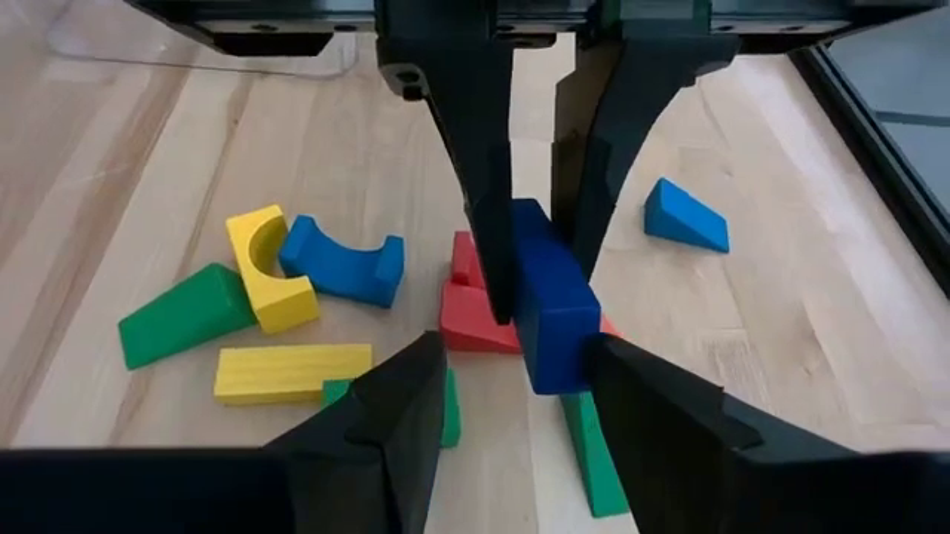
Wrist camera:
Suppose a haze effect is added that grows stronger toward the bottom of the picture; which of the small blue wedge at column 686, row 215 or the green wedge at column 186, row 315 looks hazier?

The green wedge

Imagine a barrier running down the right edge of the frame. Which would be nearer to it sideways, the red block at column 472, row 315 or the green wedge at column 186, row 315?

The red block

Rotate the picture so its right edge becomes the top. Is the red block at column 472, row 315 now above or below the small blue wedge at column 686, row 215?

Below

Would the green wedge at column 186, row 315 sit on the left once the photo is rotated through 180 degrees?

No

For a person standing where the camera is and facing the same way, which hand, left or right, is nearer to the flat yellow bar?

Left

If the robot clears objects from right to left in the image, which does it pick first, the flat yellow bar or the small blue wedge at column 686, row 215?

The small blue wedge

